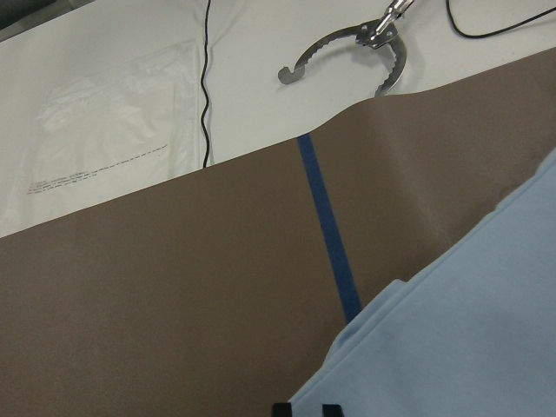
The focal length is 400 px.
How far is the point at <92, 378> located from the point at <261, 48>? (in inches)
18.7 inches

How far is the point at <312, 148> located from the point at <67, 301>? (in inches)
8.1 inches

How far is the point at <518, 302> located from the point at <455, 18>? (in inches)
16.6 inches

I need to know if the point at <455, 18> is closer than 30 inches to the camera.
Yes

